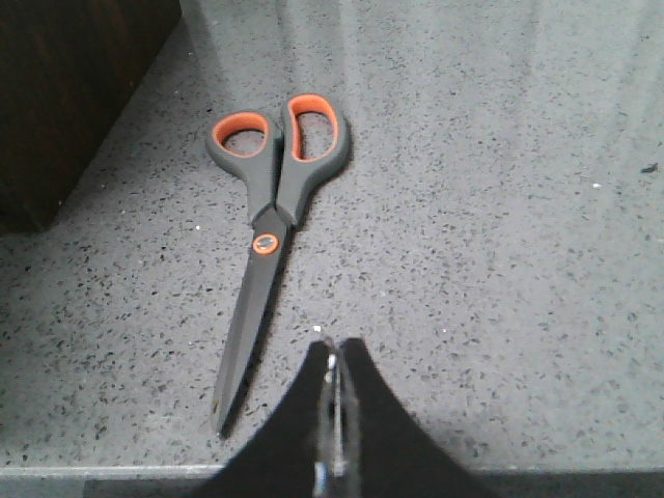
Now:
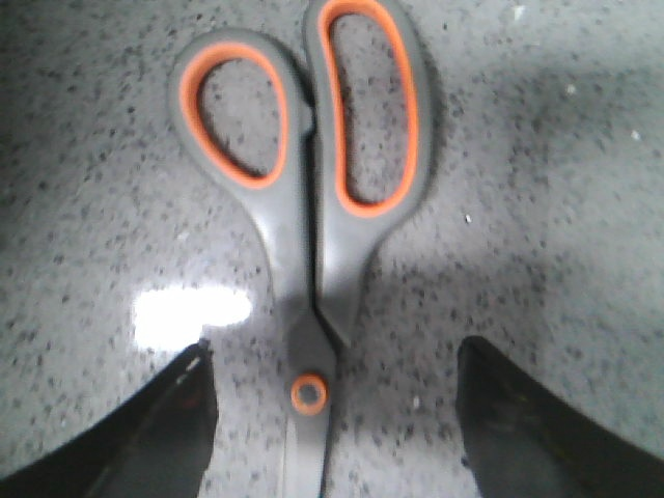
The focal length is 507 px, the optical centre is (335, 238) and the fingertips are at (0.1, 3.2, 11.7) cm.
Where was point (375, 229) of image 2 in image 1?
[313, 166]
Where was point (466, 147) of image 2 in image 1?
[370, 149]
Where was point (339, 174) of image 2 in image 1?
[294, 150]
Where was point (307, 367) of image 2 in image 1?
[266, 231]
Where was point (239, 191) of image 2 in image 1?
[237, 160]
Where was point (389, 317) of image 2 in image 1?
[325, 221]
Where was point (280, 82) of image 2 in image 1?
[265, 120]
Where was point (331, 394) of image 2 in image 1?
[281, 246]
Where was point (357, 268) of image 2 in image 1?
[302, 184]
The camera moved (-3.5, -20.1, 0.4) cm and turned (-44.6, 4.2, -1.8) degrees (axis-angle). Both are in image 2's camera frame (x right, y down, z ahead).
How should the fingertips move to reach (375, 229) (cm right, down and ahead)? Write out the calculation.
Match in image 1: (313, 166)
Lens distortion: small
Without the rotation = (313, 166) rotated by (44.6, -4.2, 1.8) degrees = (260, -433)
Parallax in y = -433 - 229 = -662 px
Pixels from centre = -433 - 238 = -671 px
Depth = (focal length × move down - pixels from centre × move ahead) / parallax = (507 × (-20.1) - (-671) × 0.4) / (-662) = (-10190.7 - (-268.4)) / (-662) = -9922.3 / (-662) = 15.0 cm
Right of the camera = (x - centre x) × depth / focal length = (375 - 335) × 15.0 / 507 = 1.2 cm
Down from the camera = (y - centre y) × depth / focal length = (229 - 238) × 15.0 / 507 = -0.3 cm
From the fingertips = (right, down, depth) - fingertips = (1.2, -0.3, 15.0) - (0.1, 3.2, 11.7) = (1.1, -3.5, 3.3) cm
Between the fingers? no
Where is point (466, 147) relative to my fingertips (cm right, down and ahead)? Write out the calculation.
Match in image 1: (370, 149)
Lens distortion: small
Without the rotation = (370, 149) rotated by (44.6, -4.2, 1.8) degrees = (356, -470)
Parallax in y = -470 - 147 = -617 px
Pixels from centre = -470 - 238 = -708 px
Depth = (focal length × move down - pixels from centre × move ahead) / parallax = (507 × (-20.1) - (-708) × 0.4) / (-617) = (-10190.7 - (-283.2)) / (-617) = -9907.5 / (-617) = 16.1 cm
Right of the camera = (x - centre x) × depth / focal length = (466 - 335) × 16.1 / 507 = 4.2 cm
Down from the camera = (y - centre y) × depth / focal length = (147 - 238) × 16.1 / 507 = -2.9 cm
From the fingertips = (right, down, depth) - fingertips = (4.2, -2.9, 16.1) - (0.1, 3.2, 11.7) = (4.1, -6.1, 4.4) cm
Between the fingers? no
